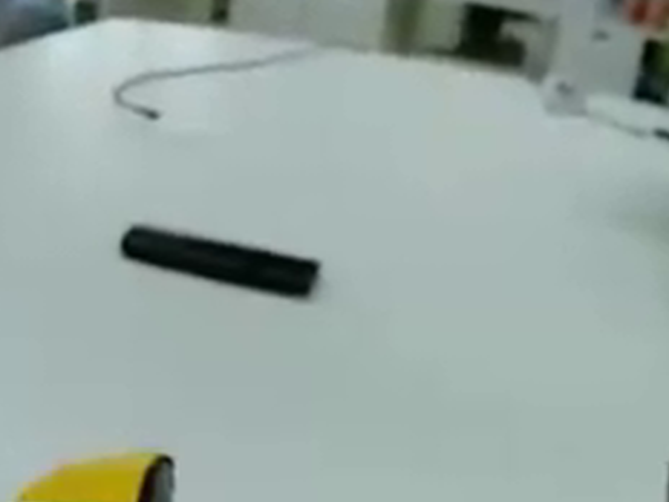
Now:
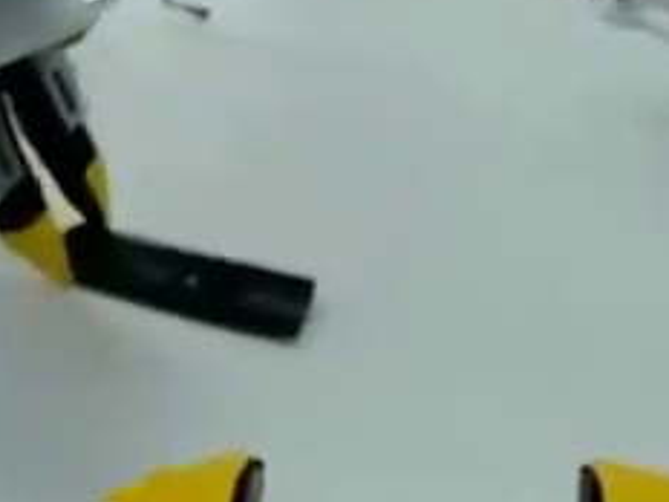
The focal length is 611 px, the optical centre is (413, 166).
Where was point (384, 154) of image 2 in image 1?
[331, 251]
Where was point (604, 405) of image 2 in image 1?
[549, 482]
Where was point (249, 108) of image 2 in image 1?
[199, 207]
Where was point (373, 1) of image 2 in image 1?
[319, 99]
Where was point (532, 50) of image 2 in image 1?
[474, 143]
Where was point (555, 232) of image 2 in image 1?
[497, 320]
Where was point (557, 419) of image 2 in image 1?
[504, 497]
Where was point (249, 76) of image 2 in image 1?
[199, 176]
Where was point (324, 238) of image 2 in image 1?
[273, 333]
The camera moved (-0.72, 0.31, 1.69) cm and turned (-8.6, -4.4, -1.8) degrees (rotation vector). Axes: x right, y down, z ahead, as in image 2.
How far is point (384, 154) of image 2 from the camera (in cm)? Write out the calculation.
In image 1: (331, 251)
Lens distortion: small
Corrected for the turn = (331, 251) rotated by (8.6, 4.4, 1.8) degrees = (378, 157)
Shift in x = 378 - 384 = -6 px, too small to triangulate
Depth by eye ~ 45.8 cm
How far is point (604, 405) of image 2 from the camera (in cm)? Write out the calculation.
In image 1: (549, 482)
Lens distortion: too large to triangulate
Depth by eye ~ 27.6 cm
